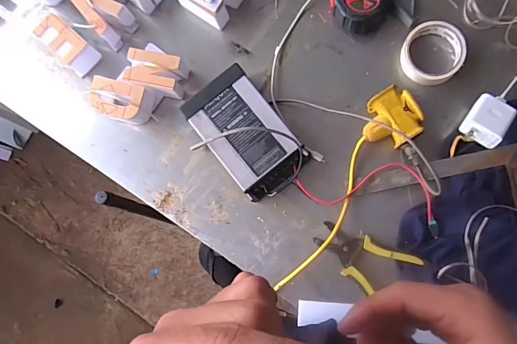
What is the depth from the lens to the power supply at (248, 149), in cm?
56.2
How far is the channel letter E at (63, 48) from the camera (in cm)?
59.6
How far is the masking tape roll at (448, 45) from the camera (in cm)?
57.0
